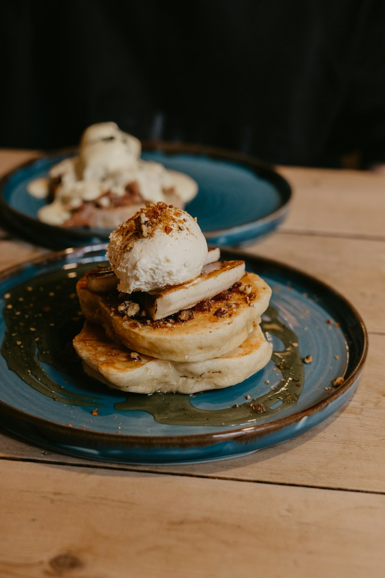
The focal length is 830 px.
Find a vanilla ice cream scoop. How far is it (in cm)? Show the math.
Position in the image: (156, 249)
Edges: (111, 266), (202, 233)
Apparent span = √((202 - 111)² + (266 - 233)²) = 97 px
Physical span ≈ 6.2 cm
Depth = focal length × physical span / apparent span = 830 × 6.2 / 97 = 53.1 cm
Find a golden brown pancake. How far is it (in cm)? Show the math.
Position in the image: (167, 372)
Edges: (84, 363), (262, 366)
Apparent span = √((262 - 84)² + (366 - 363)²) = 178 px
Physical span ≈ 11.3 cm
Depth = focal length × physical span / apparent span = 830 × 11.3 / 178 = 52.7 cm
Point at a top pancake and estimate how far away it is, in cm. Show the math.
Position in the image: (181, 333)
Edges: (89, 320), (258, 320)
Apparent span = 258 - 89 = 169 px
Physical span ≈ 10.7 cm
Depth = focal length × physical span / apparent span = 830 × 10.7 / 169 = 52.6 cm
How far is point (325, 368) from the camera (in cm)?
54.6
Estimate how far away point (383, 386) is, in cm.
56.0
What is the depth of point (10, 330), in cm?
57.9
